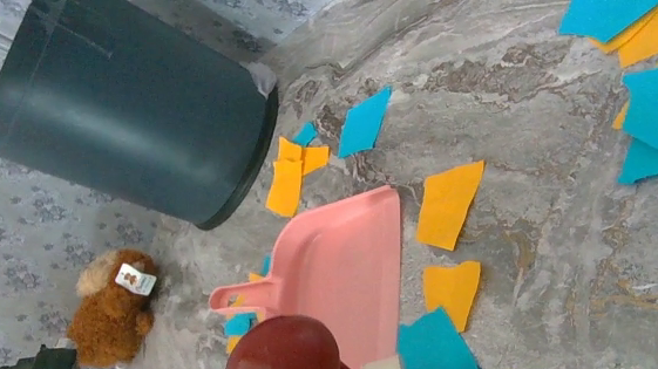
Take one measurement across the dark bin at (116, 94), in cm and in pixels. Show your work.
Actual size ≈ 20.7 cm
Edge pixels: (96, 189), (172, 27)
Size in the image = √((172 − 96)² + (189 − 27)²) = 179 px
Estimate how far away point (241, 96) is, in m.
0.556
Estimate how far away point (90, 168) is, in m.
0.499
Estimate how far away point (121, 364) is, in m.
0.685
